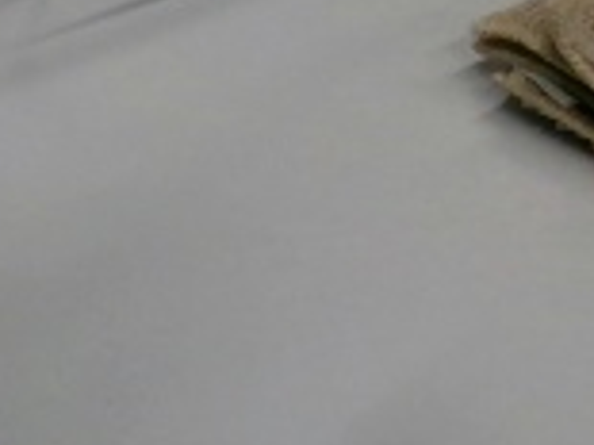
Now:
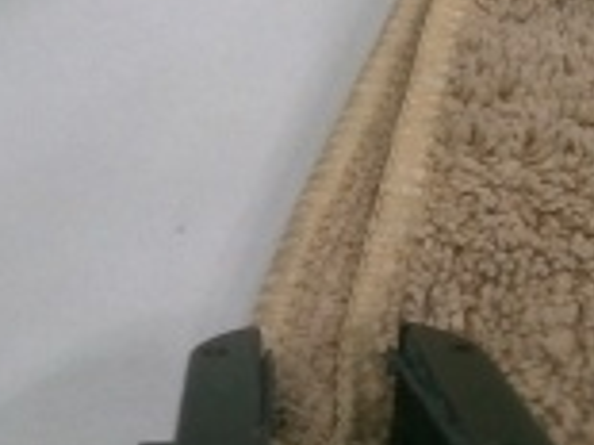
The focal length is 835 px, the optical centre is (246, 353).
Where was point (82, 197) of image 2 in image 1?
[426, 29]
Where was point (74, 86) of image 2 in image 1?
out of view
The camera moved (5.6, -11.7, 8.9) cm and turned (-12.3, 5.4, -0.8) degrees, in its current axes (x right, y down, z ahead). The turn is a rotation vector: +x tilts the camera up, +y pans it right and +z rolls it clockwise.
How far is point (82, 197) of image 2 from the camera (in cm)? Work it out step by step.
In image 1: (426, 29)
Lens distortion: small
Without the rotation = (426, 29) rotated by (12.3, -5.4, 0.8) degrees = (367, -189)
Shift in y = -189 - 197 = -386 px
Pixels from centre = -189 - 353 = -542 px
Depth = (focal length * move down - pixels from centre * move ahead) / shift = (835 * (-11.7) - (-542) * 8.9) / (-386) = (-9769.5 - (-4823.8)) / (-386) = -4945.7 / (-386) = 12.8 cm
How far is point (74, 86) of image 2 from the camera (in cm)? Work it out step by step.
In image 1: out of view, so can't triangulate
Depth by eye ~ 13.4 cm
